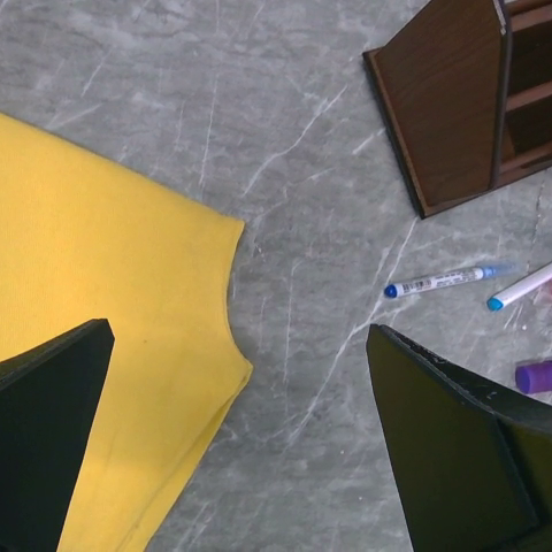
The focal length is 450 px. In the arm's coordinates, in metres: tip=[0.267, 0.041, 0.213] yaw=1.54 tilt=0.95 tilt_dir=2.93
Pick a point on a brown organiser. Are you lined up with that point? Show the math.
Brown organiser: at (496, 91)
Going straight down, the gripper lands at: (190, 313)
Offset right in the image ≈ 0.172 m
Offset up in the image ≈ 0.137 m
Image right, in the arm's axes = (cos(yaw), sin(yaw)) = (cos(1.54), sin(1.54)) = (0.031, 1.000)
Image up, in the arm's axes = (-sin(yaw), cos(yaw)) = (-1.000, 0.031)
Move = offset right × image right + offset up × image up = 0.172 × (0.031, 1.000) + 0.137 × (-1.000, 0.031) = (-0.132, 0.176) m
Goal = tip + move = (0.267, 0.041) + (-0.132, 0.176) = (0.135, 0.217) m
Length of the move = √((-0.132)² + 0.176²) = 0.220 m
Lined up (within 0.02 m)? 0.220 ≥ 0.02, so no
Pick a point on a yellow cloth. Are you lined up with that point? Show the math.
Yellow cloth: at (25, 236)
Going straight down, the gripper lands at: (190, 313)
Offset right in the image ≈ -0.109 m
Offset up in the image ≈ 0.051 m
Image right, in the arm's axes = (cos(yaw), sin(yaw)) = (cos(1.54), sin(1.54)) = (0.031, 1.000)
Image up, in the arm's axes = (-sin(yaw), cos(yaw)) = (-1.000, 0.031)
Move = offset right × image right + offset up × image up = -0.109 × (0.031, 1.000) + 0.051 × (-1.000, 0.031) = (-0.054, -0.107) m
Goal = tip + move = (0.267, 0.041) + (-0.054, -0.107) = (0.213, -0.066) m
Length of the move = √((-0.054)² + (-0.107)²) = 0.120 m
Lined up (within 0.02 m)? 0.120 ≥ 0.02, so no
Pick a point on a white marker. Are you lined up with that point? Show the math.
White marker: at (535, 281)
Going straight down, the gripper lands at: (190, 313)
Offset right in the image ≈ 0.315 m
Offset up in the image ≈ 0.029 m
Image right, in the arm's axes = (cos(yaw), sin(yaw)) = (cos(1.54), sin(1.54)) = (0.031, 1.000)
Image up, in the arm's axes = (-sin(yaw), cos(yaw)) = (-1.000, 0.031)
Move = offset right × image right + offset up × image up = 0.315 × (0.031, 1.000) + 0.029 × (-1.000, 0.031) = (-0.019, 0.316) m
Goal = tip + move = (0.267, 0.041) + (-0.019, 0.316) = (0.248, 0.357) m
Length of the move = √((-0.019)² + 0.316²) = 0.317 m
Lined up (within 0.02 m)? 0.317 ≥ 0.02, so no
